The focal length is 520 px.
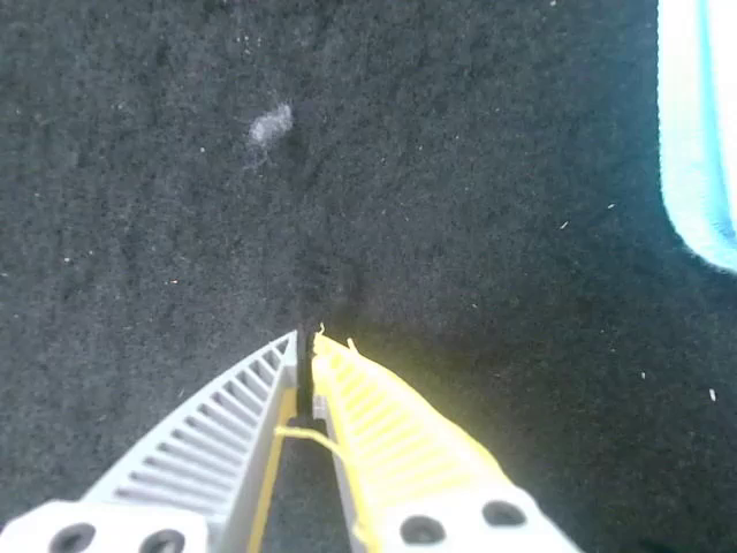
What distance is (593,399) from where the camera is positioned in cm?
13.8

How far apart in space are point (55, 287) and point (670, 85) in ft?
0.57

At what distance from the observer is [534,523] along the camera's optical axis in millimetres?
71

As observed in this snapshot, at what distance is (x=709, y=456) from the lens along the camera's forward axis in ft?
0.44

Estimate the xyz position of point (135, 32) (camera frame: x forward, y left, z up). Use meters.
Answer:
(0.145, 0.061, 0.065)

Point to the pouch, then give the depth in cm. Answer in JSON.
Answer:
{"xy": [696, 128], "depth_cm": 13.6}

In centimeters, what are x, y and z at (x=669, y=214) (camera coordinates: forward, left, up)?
(14.0, -8.4, 1.5)

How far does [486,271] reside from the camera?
0.461ft

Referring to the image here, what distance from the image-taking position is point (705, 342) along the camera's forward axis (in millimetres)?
139

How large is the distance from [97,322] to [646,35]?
168mm

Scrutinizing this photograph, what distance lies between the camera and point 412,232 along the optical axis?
5.56 inches

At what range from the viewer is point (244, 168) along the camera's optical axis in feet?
0.47

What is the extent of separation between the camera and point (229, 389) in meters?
0.11

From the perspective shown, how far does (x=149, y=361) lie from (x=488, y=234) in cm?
9.7
